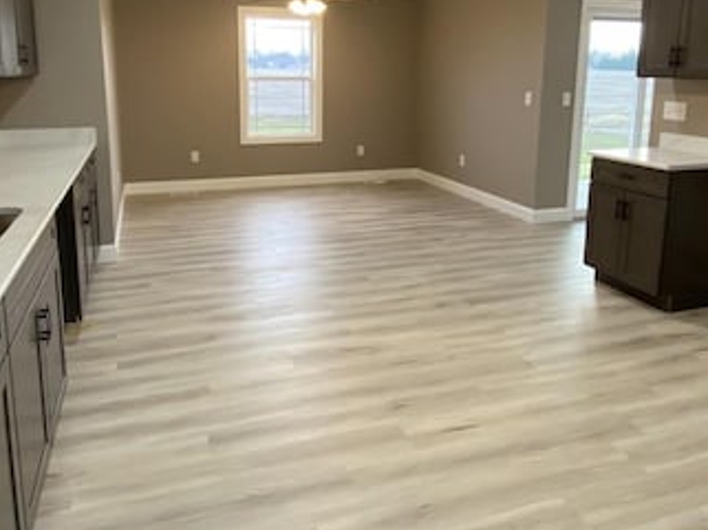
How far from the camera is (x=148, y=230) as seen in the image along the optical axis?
17.5 feet

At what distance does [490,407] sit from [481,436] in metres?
0.22

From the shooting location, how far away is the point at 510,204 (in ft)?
20.0

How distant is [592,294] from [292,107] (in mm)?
4426

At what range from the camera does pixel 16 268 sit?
1.69m

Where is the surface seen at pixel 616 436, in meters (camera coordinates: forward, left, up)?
(2.64, -1.06, -0.66)

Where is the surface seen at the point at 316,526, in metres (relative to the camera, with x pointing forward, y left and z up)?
(2.12, 0.13, -0.83)

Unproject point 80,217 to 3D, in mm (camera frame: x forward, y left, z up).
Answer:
(3389, 1587, 291)

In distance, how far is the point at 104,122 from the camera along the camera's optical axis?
4233 mm

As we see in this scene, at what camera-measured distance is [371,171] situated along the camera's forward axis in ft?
25.4

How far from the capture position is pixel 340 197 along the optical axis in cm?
676

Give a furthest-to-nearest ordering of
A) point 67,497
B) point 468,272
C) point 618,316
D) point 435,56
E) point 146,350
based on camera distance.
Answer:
point 435,56 → point 468,272 → point 618,316 → point 146,350 → point 67,497

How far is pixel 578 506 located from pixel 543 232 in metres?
3.57

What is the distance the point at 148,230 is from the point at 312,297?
2171 millimetres

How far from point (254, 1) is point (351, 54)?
145 cm

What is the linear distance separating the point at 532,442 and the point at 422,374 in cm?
63

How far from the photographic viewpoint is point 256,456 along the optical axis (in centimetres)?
245

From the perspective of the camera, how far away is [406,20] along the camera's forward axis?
23.8 feet

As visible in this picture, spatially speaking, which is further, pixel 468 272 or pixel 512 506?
pixel 468 272

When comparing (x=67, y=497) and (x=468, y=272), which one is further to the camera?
(x=468, y=272)

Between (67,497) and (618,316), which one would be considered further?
(618,316)

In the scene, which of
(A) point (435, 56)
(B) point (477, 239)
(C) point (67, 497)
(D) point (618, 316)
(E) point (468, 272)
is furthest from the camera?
(A) point (435, 56)

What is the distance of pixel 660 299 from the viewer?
384 cm
